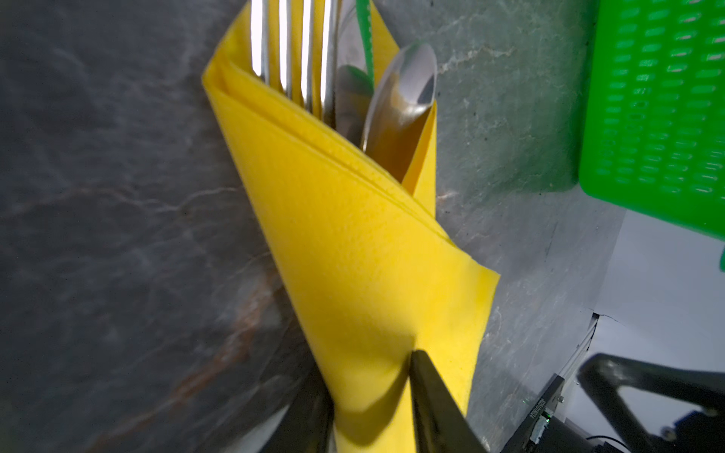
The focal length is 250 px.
From the camera, how far is pixel x=517, y=412? Answer in meters. -> approx. 0.299 metres
So how much further back is pixel x=552, y=352 than pixel x=275, y=282, then? Answer in meters. -> approx. 0.261 metres
How far is pixel x=442, y=182 from me, looking through this camera? Answer in meters. -> approx. 0.112 metres
For pixel x=495, y=356 and pixel x=116, y=209, which is farther from the camera? -> pixel x=495, y=356
Give the 3D distance separating pixel x=275, y=282 and pixel x=412, y=407. Answer in meters. -> approx. 0.051 metres
Let me check the distance from pixel x=495, y=356 to pixel x=517, y=412. Answer in meters. -> approx. 0.156 metres
Please tell me the depth of pixel x=412, y=407 as seen from the camera. Answer in meters. -> approx. 0.069 metres
